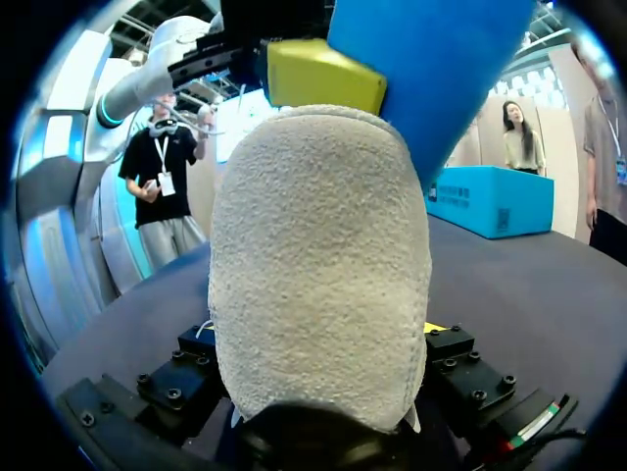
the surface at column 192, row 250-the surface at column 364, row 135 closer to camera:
The surface at column 364, row 135.
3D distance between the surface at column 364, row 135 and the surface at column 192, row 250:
48.1 centimetres.
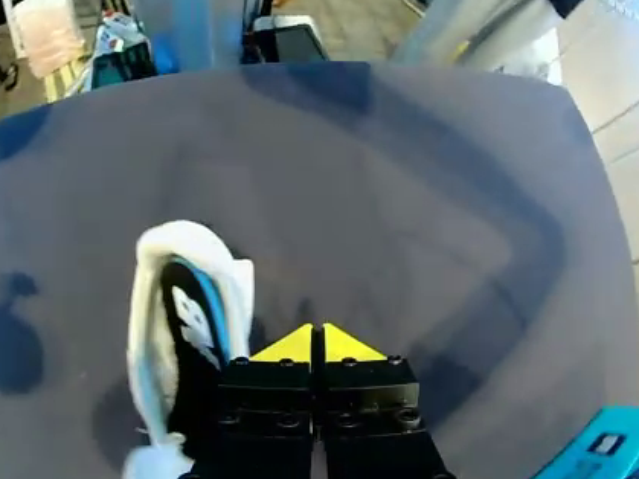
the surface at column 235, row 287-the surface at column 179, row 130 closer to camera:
The surface at column 235, row 287.
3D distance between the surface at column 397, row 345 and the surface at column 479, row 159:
26.5 centimetres.
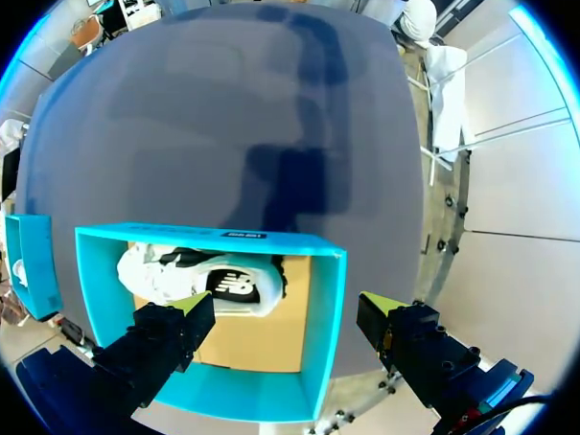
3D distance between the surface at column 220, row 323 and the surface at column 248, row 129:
35.2 centimetres.
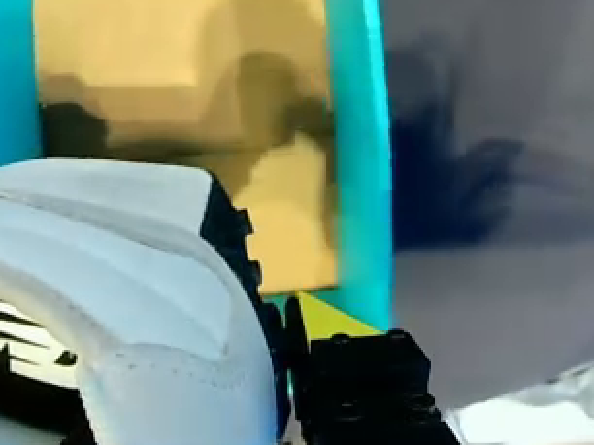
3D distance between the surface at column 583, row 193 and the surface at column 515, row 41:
20.3 centimetres.
